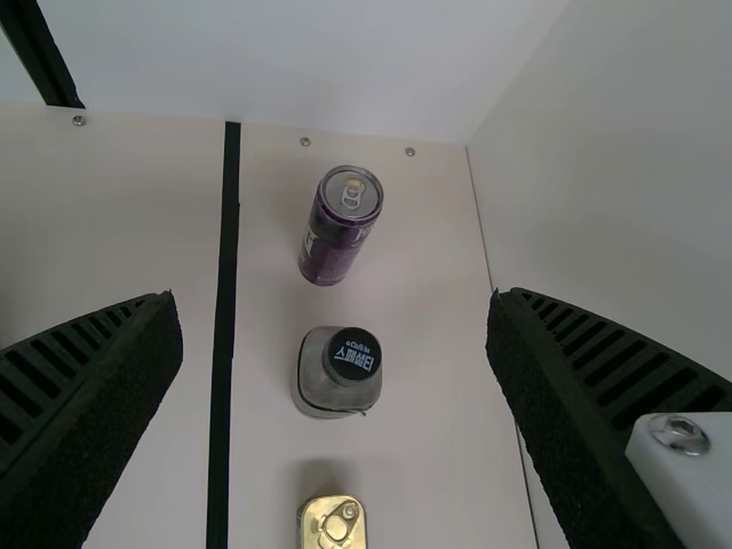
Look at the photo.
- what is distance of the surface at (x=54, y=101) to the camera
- Maybe 49.8 centimeters.
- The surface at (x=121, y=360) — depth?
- 8.0 centimeters.
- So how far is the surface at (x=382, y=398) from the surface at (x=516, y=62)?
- I'd say 39.8 centimeters.
